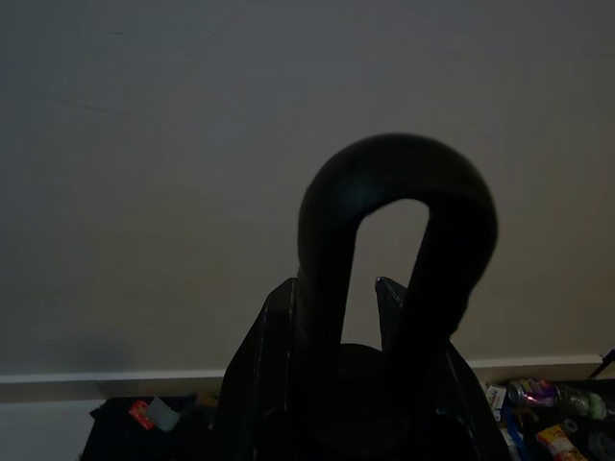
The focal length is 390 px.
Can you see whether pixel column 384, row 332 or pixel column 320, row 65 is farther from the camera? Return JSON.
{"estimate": "pixel column 320, row 65"}
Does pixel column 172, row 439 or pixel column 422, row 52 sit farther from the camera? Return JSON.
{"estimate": "pixel column 172, row 439"}
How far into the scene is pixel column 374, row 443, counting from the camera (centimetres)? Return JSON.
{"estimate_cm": 6.7}
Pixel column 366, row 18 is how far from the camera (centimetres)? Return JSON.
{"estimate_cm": 38.5}
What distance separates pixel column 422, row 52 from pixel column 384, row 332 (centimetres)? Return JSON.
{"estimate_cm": 39.7}
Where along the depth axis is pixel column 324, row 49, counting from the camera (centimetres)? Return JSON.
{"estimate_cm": 40.0}
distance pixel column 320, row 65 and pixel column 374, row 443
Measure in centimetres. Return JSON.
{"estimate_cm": 40.4}
